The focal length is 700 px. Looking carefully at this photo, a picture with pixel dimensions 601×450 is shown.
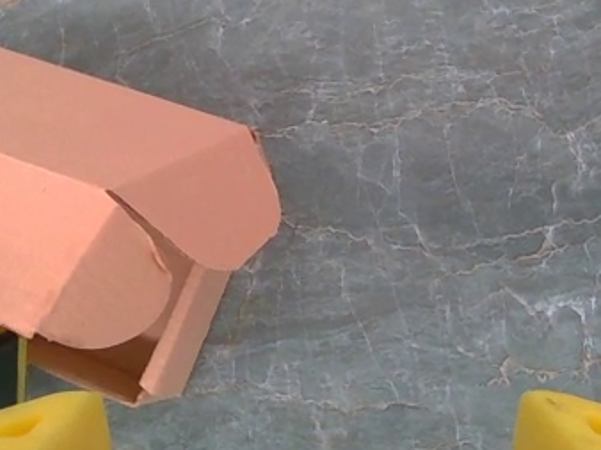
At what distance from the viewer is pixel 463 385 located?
0.912ft

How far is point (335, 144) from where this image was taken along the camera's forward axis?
0.310m

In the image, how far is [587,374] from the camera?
0.898 ft

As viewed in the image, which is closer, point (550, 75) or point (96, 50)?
point (550, 75)

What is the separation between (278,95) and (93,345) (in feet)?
0.562

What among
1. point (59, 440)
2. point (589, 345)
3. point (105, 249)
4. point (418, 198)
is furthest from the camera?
point (418, 198)

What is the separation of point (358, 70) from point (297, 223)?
0.078 metres

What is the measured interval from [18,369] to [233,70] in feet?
0.545

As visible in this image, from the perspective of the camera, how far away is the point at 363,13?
0.327 metres

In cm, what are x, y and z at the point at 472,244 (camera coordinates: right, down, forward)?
(7.2, 0.8, 29.2)

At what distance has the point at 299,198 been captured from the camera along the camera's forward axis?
30.6cm

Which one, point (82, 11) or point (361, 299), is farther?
point (82, 11)

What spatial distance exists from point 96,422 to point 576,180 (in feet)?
0.823

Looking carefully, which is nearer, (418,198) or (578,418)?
(578,418)

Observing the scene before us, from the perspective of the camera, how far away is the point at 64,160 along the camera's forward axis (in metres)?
0.189

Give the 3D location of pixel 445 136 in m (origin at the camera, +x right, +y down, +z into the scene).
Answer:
(0.064, -0.040, 0.306)

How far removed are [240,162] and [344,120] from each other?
8.7cm

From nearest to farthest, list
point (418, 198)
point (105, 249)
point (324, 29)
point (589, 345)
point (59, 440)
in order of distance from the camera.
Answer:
point (59, 440) → point (105, 249) → point (589, 345) → point (418, 198) → point (324, 29)

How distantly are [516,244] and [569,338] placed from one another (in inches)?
1.66

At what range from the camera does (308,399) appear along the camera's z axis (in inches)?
11.16

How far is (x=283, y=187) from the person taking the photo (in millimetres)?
308

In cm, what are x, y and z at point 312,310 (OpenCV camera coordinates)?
(0.5, 3.5, 29.2)

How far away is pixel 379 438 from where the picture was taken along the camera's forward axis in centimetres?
27.7
